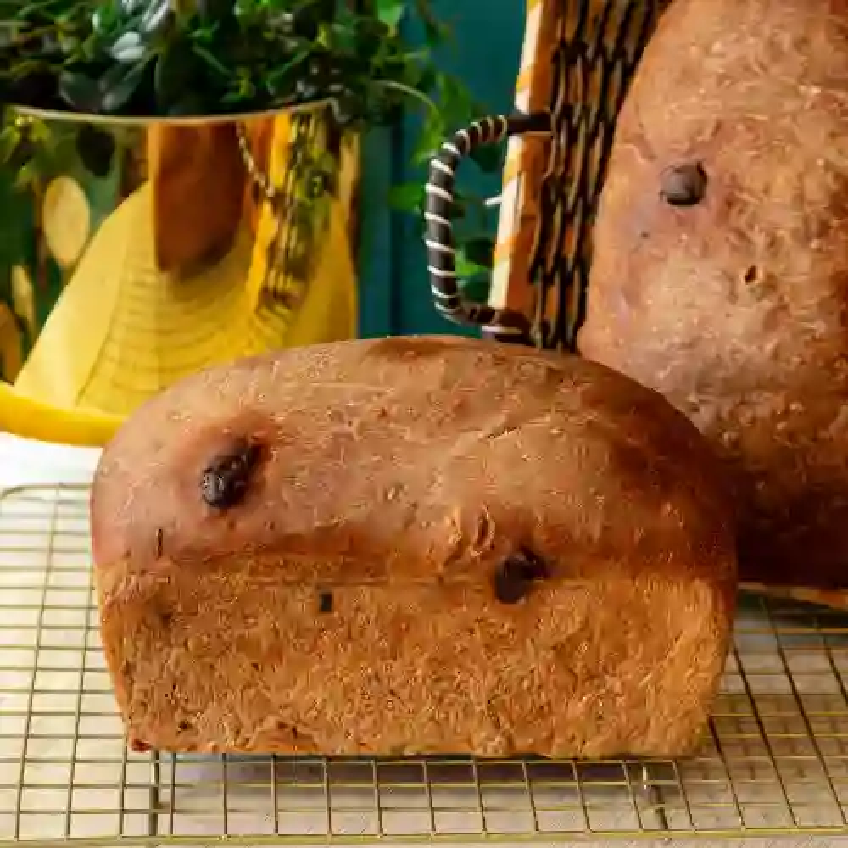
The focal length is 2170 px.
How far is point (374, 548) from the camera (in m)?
0.62
